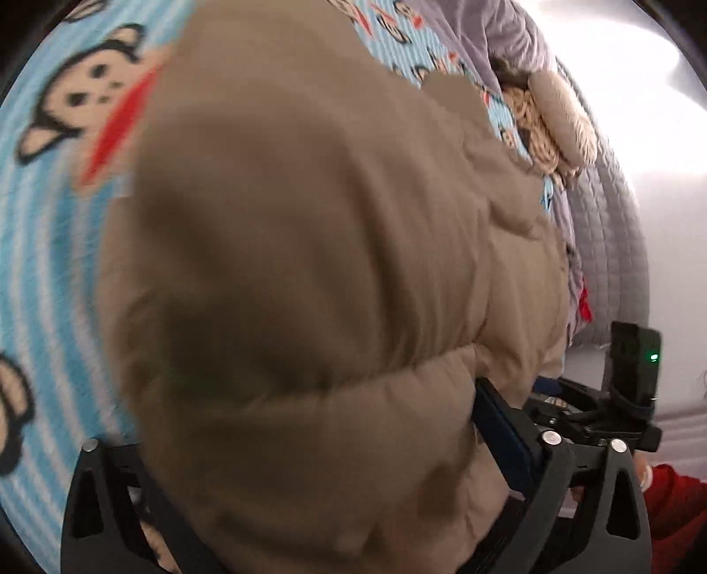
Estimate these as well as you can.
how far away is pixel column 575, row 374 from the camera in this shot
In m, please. Depth: 1.129 meters.
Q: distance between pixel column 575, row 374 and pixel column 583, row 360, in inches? Estimated: 3.7 inches.
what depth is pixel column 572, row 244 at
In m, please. It's roughly 0.716 meters from the lens.
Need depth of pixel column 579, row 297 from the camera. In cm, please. Depth: 75.0 centimeters.
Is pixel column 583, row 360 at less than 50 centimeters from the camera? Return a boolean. False
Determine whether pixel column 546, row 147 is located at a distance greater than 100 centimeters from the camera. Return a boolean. False
